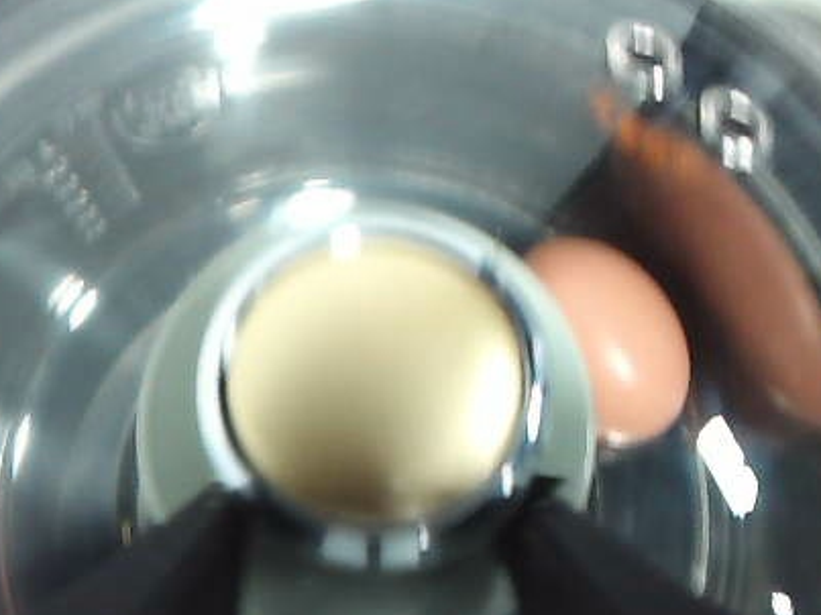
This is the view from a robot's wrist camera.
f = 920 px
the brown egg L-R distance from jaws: Right: 5.7 cm.
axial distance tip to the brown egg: 9.2 cm.
